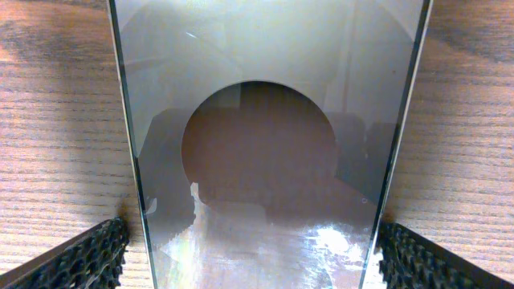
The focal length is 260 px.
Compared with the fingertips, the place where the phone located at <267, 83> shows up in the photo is higher.
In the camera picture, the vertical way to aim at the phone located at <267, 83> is up.
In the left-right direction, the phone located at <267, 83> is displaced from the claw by 3 mm right.
